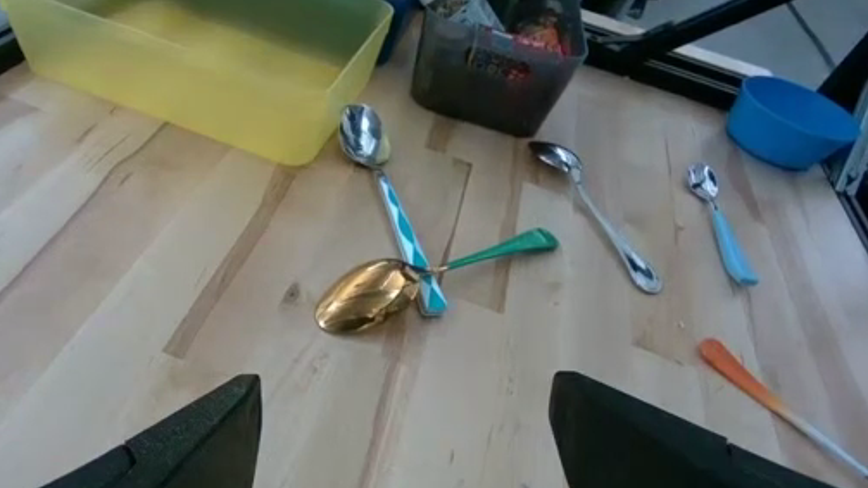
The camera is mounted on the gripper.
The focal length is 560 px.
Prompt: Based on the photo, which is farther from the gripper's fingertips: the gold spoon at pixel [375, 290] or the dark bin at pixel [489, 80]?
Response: dark bin

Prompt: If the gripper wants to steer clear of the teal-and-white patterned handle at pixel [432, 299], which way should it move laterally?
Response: left

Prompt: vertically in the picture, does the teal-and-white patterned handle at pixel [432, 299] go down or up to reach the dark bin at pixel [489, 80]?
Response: up

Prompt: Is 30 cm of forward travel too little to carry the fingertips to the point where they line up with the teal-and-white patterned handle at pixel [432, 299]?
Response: No

